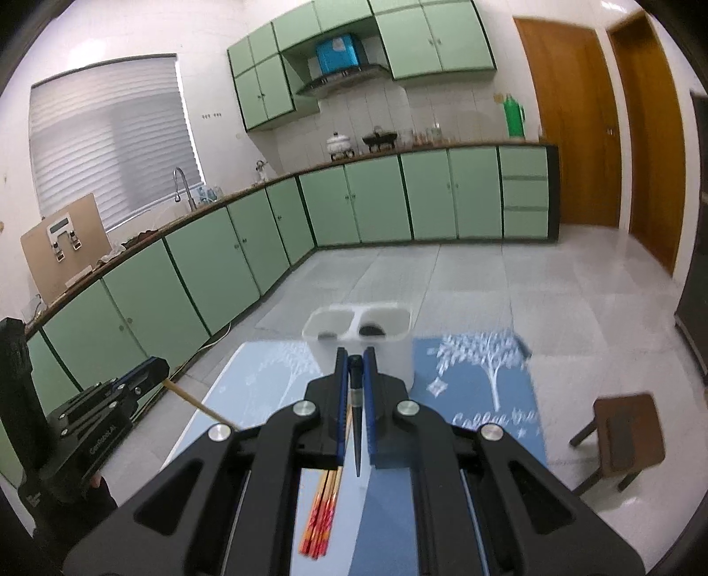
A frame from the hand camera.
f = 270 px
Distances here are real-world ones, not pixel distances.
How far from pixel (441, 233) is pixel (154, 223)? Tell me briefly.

The distance is about 221 cm.

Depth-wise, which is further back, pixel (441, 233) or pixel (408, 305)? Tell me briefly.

Pixel (441, 233), I'd say.

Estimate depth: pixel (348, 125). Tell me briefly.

The depth is 231 cm.

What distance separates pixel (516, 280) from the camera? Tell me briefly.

The depth is 143 cm.

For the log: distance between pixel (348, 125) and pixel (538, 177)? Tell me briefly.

Straight line: 179 cm.

